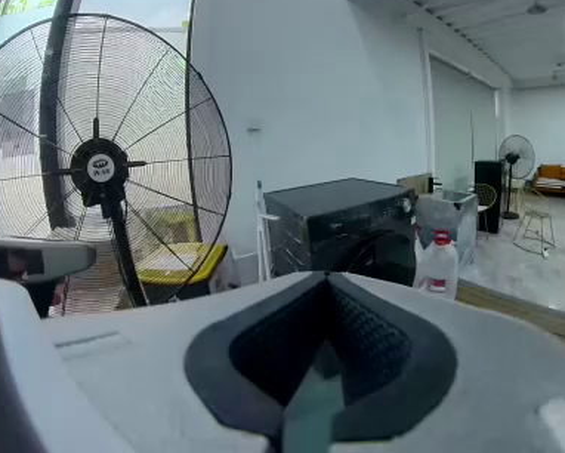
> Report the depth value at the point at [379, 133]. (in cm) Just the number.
166.8
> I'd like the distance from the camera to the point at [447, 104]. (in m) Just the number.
2.211
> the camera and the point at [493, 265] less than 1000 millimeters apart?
no
